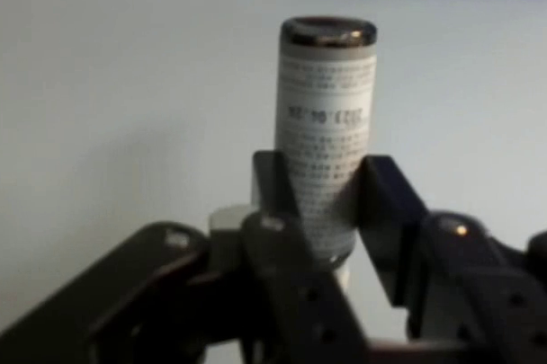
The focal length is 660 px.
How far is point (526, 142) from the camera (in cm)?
29.4
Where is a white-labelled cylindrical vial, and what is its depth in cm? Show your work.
Position in the image: (326, 77)
Opposite edges: (276, 138), (367, 143)
Span in pixels = √((367 - 276)² + (143 - 138)²) = 91 px
Real span ≈ 2.3 cm
Depth = focal length · real span / span in pixels = 660 · 2.3 / 91 = 16.7 cm
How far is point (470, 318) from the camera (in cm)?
9.7
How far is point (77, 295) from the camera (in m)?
0.104
